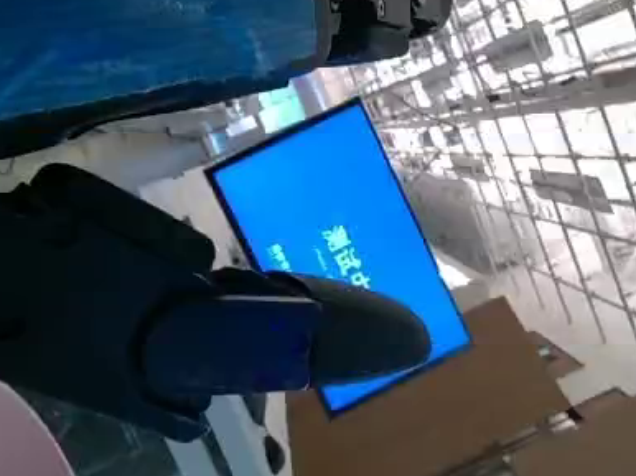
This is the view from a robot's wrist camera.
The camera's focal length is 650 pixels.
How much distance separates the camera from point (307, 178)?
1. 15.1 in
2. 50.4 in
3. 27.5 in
2
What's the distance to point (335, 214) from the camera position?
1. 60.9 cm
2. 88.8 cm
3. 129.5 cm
3
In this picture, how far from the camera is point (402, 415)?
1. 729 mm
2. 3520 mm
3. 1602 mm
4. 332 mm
2
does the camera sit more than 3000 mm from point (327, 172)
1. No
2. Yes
1
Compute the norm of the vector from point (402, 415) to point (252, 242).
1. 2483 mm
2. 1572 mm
1
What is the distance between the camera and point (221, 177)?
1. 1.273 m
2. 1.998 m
1
